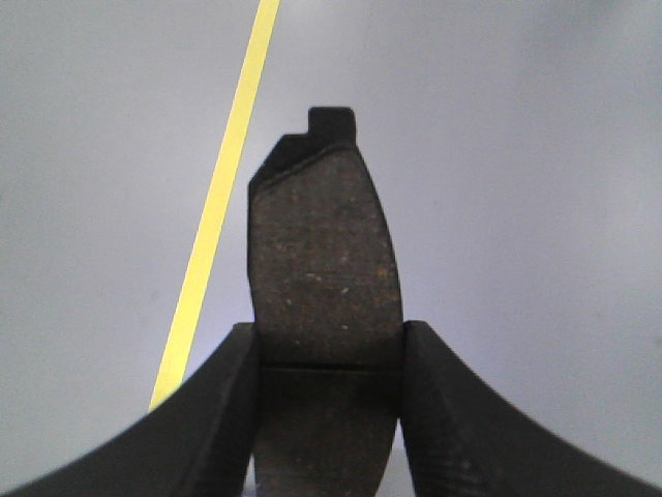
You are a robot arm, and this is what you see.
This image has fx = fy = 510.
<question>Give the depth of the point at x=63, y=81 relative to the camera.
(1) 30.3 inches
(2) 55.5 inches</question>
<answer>2</answer>
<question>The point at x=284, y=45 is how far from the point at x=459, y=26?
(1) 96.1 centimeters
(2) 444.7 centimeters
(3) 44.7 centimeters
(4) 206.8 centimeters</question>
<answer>3</answer>
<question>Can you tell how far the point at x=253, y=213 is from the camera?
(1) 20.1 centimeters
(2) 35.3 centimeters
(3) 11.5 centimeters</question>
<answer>3</answer>
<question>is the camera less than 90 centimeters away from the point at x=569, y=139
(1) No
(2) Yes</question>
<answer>1</answer>
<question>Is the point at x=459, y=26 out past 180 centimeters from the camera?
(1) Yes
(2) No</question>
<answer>2</answer>
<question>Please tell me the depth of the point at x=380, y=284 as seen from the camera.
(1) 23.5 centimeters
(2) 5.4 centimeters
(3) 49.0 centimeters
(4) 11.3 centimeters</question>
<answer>4</answer>
